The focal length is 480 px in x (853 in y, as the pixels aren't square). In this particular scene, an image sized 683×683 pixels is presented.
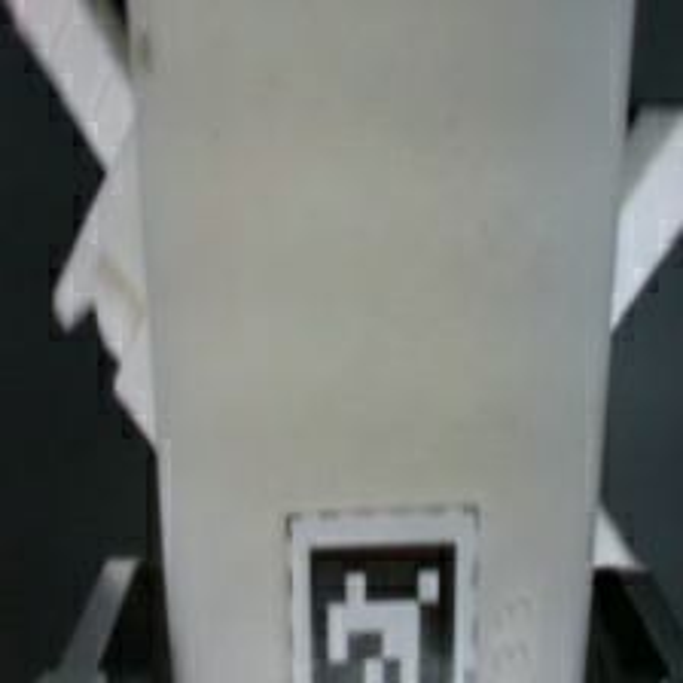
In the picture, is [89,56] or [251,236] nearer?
[251,236]

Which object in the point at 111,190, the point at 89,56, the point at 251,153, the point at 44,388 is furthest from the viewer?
the point at 44,388

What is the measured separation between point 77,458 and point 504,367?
0.244 metres

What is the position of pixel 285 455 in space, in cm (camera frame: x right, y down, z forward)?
(-0.8, 0.9, 6.6)

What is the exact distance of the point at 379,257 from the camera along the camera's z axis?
0.062 meters

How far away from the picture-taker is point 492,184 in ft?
0.201

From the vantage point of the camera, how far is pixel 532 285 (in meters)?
0.063

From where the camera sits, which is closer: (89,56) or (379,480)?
(379,480)

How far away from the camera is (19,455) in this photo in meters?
0.247

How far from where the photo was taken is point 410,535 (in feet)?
0.221

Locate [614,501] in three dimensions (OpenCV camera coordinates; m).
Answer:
(0.138, 0.048, 0.249)

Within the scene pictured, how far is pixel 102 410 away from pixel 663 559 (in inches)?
11.55

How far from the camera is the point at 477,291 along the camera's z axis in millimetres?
63

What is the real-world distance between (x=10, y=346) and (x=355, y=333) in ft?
0.792

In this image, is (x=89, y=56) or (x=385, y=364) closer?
(x=385, y=364)

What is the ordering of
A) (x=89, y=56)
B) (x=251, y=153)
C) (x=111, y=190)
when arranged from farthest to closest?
(x=89, y=56) > (x=111, y=190) > (x=251, y=153)

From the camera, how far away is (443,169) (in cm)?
6.1

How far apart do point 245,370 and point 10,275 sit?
0.740 ft

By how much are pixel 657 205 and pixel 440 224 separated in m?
0.175

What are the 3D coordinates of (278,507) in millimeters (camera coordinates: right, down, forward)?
(-9, 13, 67)

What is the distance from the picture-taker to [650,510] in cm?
24.9

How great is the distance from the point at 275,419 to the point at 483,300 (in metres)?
0.029

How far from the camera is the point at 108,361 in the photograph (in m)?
0.240
